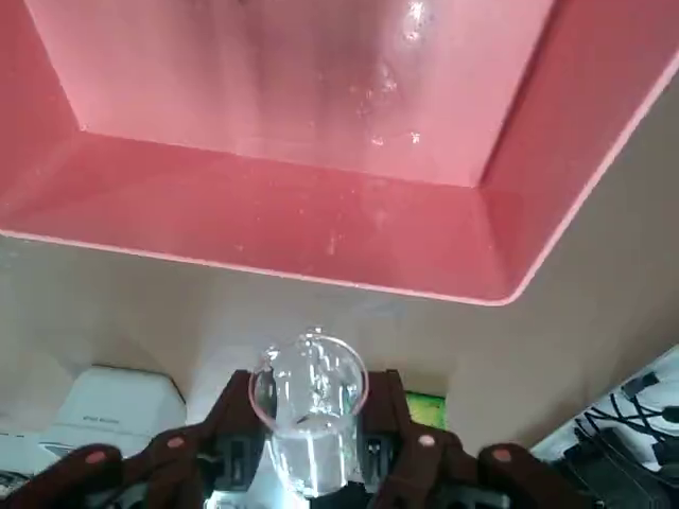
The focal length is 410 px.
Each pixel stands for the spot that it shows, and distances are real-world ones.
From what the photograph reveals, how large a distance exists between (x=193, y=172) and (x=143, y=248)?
0.072 meters

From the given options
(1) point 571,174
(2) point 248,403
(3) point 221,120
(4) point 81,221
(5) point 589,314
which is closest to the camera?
(2) point 248,403

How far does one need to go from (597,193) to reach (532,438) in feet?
1.669

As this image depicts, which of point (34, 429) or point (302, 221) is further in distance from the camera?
point (34, 429)

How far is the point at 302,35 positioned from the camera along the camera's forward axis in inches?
9.33

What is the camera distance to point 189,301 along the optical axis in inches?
18.44

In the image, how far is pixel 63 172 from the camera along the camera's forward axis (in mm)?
275

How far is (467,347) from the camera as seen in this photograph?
475 mm

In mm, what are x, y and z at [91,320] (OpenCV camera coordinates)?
(-326, 80, 528)

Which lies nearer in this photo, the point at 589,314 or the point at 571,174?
the point at 571,174

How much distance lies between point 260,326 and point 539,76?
383 millimetres

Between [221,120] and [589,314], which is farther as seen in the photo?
[589,314]

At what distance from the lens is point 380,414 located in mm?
118

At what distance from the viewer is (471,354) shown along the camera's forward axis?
48.9 cm

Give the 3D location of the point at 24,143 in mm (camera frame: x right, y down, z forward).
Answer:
(-200, -72, 255)

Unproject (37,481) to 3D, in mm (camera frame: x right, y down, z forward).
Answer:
(-63, 46, 84)

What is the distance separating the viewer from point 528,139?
0.234 meters

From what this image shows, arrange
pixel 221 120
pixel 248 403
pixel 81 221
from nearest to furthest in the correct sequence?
pixel 248 403, pixel 81 221, pixel 221 120

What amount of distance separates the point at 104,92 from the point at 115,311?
0.311 meters

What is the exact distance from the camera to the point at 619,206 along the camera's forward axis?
30.6 cm

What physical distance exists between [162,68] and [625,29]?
250mm

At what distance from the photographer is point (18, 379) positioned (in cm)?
71.7

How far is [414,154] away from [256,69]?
11.8cm
